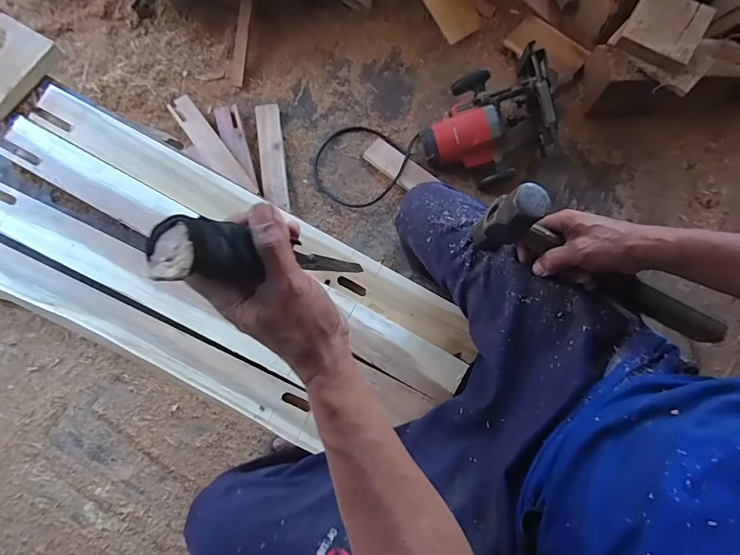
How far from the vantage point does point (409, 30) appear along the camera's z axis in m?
1.24

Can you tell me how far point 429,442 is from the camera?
1.583 feet

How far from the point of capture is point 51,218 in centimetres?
58.4

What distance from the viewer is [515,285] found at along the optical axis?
474 millimetres

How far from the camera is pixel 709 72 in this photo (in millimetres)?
1063

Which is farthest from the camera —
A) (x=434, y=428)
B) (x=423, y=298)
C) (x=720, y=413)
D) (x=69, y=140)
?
(x=69, y=140)

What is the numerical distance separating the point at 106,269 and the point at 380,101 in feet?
2.91

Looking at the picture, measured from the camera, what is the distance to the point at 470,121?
3.396 feet

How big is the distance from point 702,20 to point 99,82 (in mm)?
1584

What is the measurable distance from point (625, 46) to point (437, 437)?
3.537 feet

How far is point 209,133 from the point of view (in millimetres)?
1110

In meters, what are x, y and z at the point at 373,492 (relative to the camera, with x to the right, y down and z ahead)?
(0.002, 0.145, 0.278)

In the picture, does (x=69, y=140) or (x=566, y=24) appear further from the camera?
(x=566, y=24)

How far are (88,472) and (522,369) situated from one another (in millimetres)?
1057

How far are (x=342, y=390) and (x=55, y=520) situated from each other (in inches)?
43.60

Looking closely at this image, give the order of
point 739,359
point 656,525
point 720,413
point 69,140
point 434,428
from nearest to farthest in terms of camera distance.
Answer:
1. point 656,525
2. point 720,413
3. point 434,428
4. point 69,140
5. point 739,359

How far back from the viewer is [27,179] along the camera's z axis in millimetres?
632

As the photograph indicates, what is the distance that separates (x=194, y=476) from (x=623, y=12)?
1630mm

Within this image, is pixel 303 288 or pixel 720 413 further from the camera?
pixel 720 413

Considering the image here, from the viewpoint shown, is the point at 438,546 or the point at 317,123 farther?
the point at 317,123

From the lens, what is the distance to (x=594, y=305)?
459mm

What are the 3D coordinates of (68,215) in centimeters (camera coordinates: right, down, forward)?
(-41.9, -8.5, 59.0)

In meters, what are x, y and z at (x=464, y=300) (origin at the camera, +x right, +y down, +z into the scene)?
(0.118, 0.029, 0.518)
